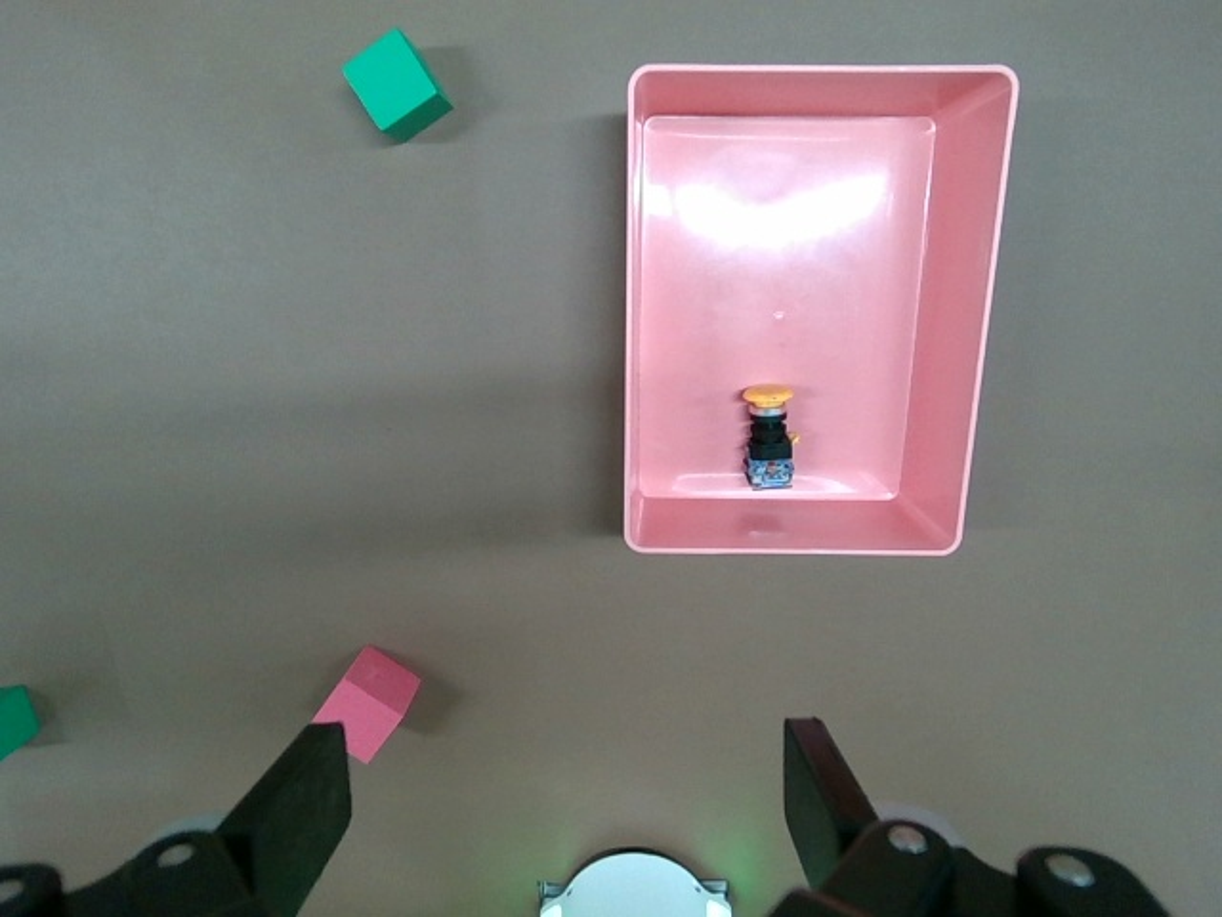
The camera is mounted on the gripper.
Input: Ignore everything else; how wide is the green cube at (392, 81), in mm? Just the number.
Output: 51
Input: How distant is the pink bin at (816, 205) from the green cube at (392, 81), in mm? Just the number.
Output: 318
